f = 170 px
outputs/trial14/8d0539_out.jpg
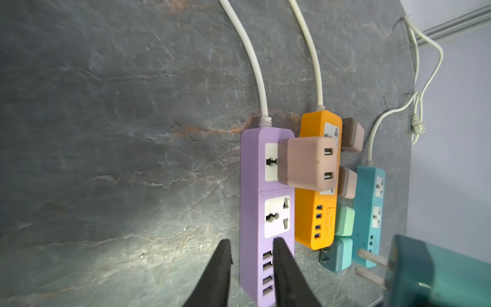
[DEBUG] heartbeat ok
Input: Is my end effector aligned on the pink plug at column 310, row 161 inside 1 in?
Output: no
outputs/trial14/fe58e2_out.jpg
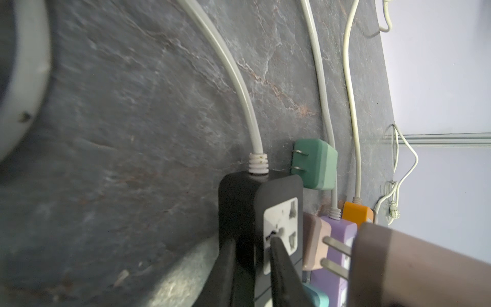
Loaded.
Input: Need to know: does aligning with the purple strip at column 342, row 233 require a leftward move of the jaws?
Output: no
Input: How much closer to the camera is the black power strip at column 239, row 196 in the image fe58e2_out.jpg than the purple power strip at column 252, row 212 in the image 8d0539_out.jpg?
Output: 2.8 in
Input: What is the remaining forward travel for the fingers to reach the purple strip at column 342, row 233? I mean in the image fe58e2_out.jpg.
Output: ~2.5 in
